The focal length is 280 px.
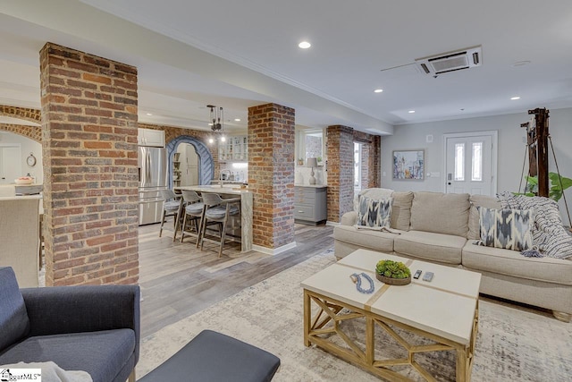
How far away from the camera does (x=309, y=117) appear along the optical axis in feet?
16.6

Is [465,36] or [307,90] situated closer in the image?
[465,36]

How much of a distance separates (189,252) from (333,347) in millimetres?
2879

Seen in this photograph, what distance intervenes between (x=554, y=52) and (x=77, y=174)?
4897 millimetres

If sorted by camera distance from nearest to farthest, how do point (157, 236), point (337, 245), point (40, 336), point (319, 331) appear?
point (40, 336) → point (319, 331) → point (337, 245) → point (157, 236)

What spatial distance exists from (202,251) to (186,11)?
3115 millimetres

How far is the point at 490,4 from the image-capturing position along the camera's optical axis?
6.96 feet

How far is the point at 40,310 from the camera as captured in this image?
144cm

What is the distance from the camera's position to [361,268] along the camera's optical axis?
90.5 inches

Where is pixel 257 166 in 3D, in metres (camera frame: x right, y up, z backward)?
(-0.44, 0.37, -4.27)

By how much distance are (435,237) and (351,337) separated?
1758 millimetres

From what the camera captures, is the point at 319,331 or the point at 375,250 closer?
the point at 319,331

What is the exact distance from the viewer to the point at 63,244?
7.38ft

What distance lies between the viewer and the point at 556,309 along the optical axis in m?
2.37

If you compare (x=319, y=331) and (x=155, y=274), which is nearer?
(x=319, y=331)

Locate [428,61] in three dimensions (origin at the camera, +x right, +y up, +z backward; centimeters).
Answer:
(164, 149, -318)

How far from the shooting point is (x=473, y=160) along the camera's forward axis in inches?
249

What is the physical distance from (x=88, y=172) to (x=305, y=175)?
516 cm

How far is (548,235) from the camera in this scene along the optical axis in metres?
2.67

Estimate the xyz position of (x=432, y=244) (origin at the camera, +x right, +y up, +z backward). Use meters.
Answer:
(1.58, -0.58, -2.99)

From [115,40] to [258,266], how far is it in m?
2.80

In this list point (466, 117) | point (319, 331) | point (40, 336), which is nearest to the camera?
point (40, 336)

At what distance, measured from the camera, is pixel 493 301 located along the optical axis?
2.69 m
